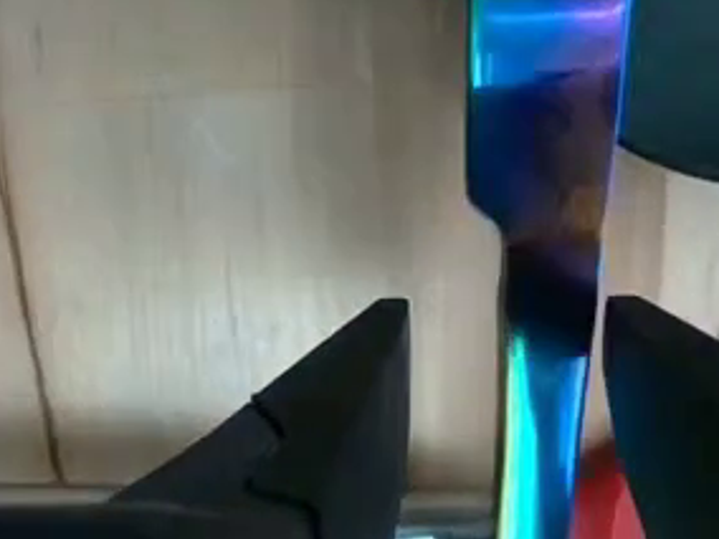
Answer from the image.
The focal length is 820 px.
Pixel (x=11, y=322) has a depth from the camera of 4.8 inches.
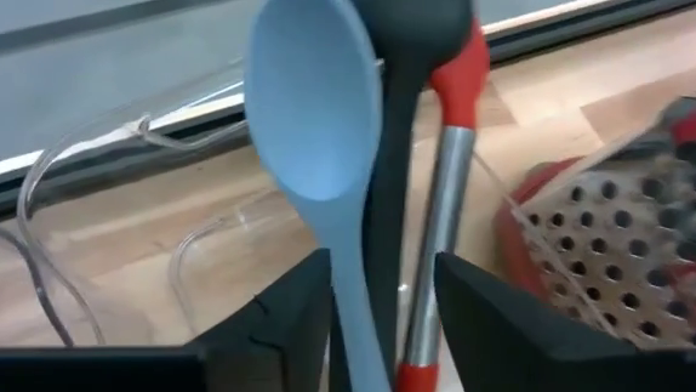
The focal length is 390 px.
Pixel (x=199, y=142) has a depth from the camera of 10.0 inches.
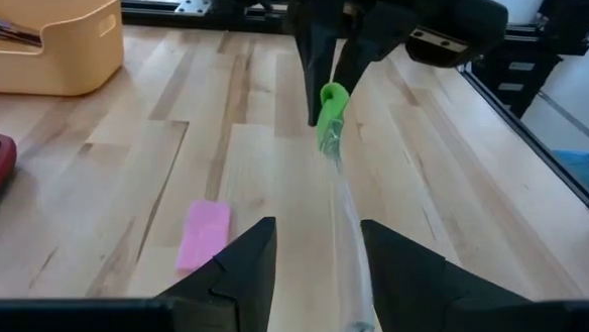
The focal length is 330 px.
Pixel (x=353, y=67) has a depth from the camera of 7.7 inches.
